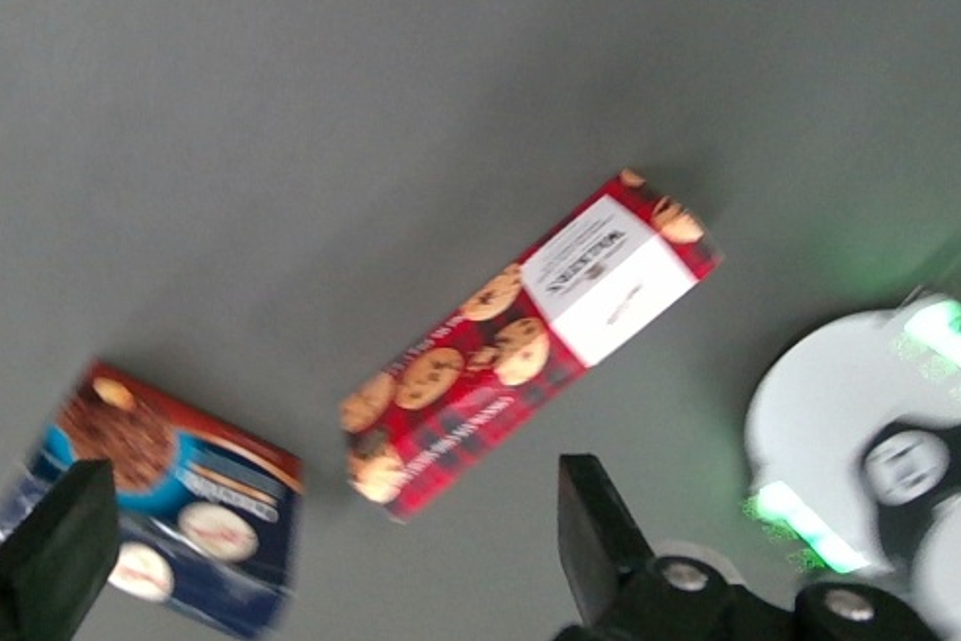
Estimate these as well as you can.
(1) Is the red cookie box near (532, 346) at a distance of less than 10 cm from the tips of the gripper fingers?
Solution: No
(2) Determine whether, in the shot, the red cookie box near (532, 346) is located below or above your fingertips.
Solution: Above
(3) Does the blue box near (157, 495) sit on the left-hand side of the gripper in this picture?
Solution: Yes
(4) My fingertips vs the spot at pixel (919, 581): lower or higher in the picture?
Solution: Higher
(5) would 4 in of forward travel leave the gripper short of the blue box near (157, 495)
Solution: Yes
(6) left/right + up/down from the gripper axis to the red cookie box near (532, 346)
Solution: Right by 9.3 cm, down by 6.0 cm
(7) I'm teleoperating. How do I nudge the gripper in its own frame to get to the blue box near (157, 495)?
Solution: Left by 11.5 cm, down by 14.6 cm, forward by 23.9 cm
